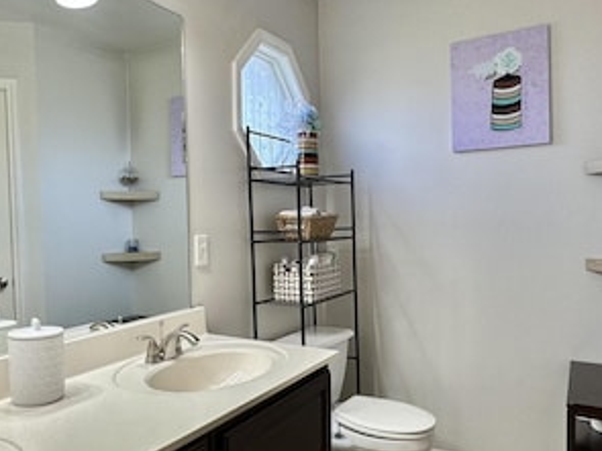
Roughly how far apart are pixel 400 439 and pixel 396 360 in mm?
732

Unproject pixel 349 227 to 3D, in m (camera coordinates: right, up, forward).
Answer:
(0.24, -0.02, 2.79)

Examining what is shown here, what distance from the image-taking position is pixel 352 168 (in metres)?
2.79

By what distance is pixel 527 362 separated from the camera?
2428 mm

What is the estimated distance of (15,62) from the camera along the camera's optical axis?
1364mm

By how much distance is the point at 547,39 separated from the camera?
2361 millimetres

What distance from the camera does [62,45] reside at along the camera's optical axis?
4.94 ft

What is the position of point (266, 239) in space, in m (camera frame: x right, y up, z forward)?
(-0.17, -0.07, 2.35)

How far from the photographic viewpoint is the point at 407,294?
266cm

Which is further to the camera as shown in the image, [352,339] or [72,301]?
[352,339]

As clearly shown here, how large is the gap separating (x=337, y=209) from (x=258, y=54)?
2.98 ft

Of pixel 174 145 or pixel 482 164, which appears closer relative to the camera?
pixel 174 145

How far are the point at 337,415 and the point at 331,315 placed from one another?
0.76 m

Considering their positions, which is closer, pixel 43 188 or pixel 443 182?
pixel 43 188

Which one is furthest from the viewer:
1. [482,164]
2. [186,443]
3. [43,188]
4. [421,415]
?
[482,164]

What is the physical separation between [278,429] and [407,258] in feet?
4.86

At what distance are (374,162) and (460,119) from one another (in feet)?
1.47

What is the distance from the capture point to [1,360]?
123 centimetres

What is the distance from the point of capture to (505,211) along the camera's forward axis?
2454 millimetres

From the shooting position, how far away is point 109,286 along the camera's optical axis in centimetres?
162

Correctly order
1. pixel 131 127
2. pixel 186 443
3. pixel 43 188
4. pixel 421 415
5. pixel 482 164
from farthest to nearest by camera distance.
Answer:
pixel 482 164 > pixel 421 415 > pixel 131 127 > pixel 43 188 > pixel 186 443

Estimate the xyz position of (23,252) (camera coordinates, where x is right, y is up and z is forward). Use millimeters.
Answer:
(-757, -74, 1352)

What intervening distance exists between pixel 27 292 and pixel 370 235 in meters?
1.76
